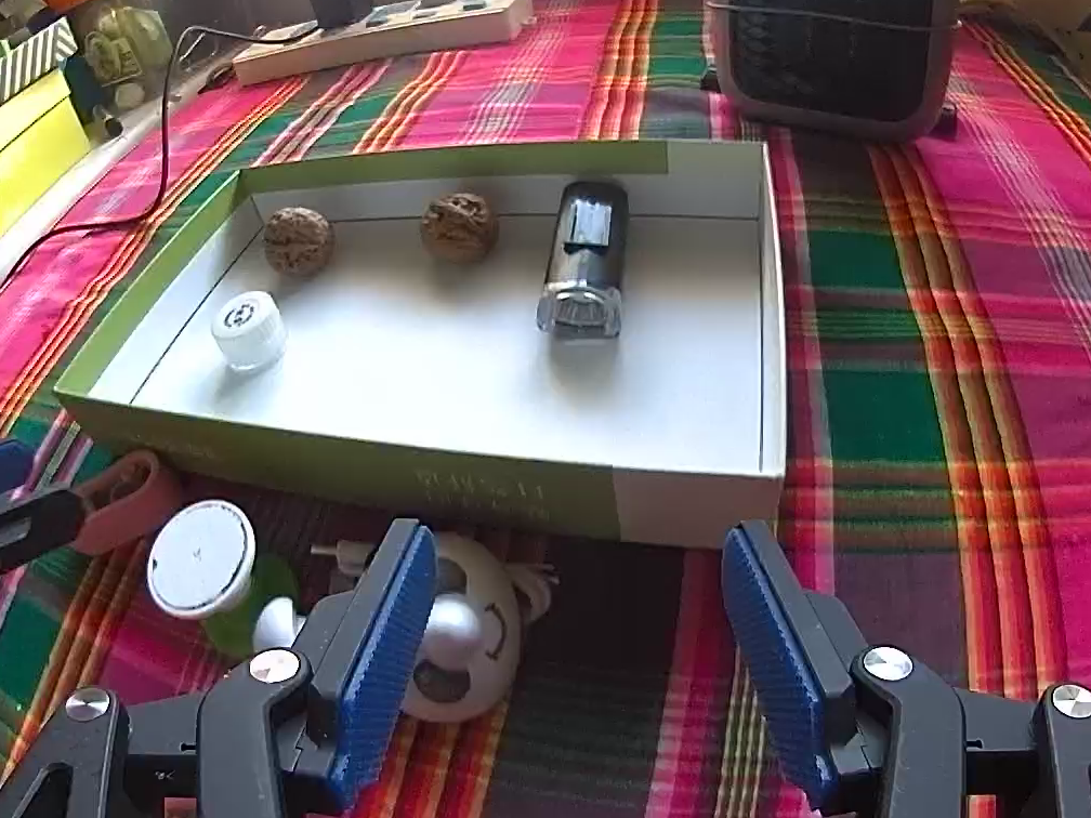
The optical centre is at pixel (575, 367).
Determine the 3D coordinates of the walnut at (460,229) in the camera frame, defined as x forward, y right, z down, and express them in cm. [24.2, -4.2, -5.1]
